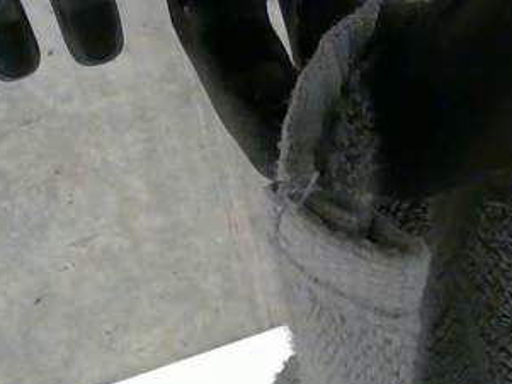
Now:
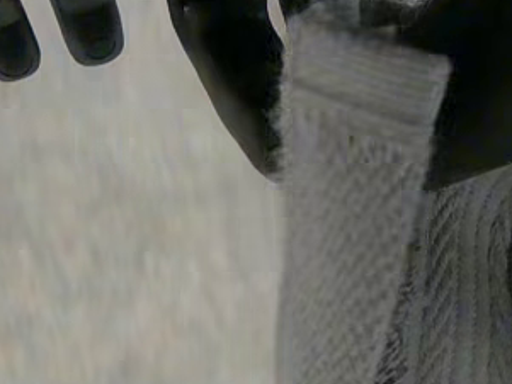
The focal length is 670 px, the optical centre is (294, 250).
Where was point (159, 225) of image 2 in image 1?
[71, 152]
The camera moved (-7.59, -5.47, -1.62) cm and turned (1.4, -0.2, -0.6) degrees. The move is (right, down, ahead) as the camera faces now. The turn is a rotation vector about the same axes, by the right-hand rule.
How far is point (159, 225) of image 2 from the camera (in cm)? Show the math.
Match in image 1: (71, 152)
Lens distortion: small
Without the rotation = (71, 152) rotated by (-1.4, 0.2, 0.6) degrees = (75, 166)
Parallax in x = 75 - 159 = -84 px
Pixels from centre = 75 - 294 = -219 px
Depth = (focal length * move right - pixels from centre * move ahead) / parallax = (670 * (-7.59) - (-219) * (-1.62)) / (-84) = (-5085.3 - 354.78) / (-84) = -5440.08 / (-84) = 64.8 cm
